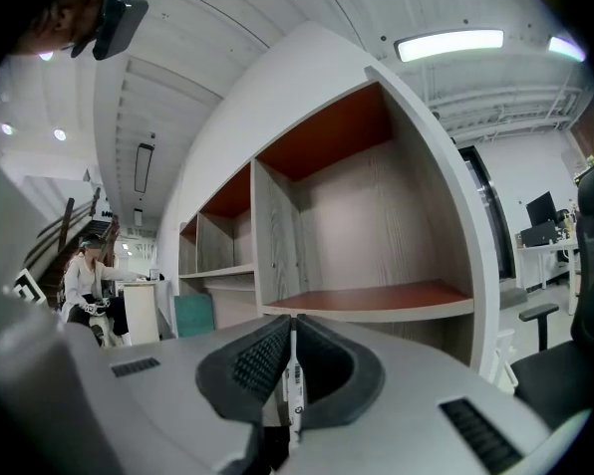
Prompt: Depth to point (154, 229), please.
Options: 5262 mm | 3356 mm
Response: 3356 mm

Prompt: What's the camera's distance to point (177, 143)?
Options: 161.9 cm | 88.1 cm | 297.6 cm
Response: 161.9 cm

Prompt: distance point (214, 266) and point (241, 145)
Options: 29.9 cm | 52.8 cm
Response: 52.8 cm

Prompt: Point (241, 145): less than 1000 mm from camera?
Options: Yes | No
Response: Yes

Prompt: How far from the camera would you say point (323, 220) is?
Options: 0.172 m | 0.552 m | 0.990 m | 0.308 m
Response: 0.308 m

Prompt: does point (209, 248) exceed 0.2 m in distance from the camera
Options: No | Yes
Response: Yes

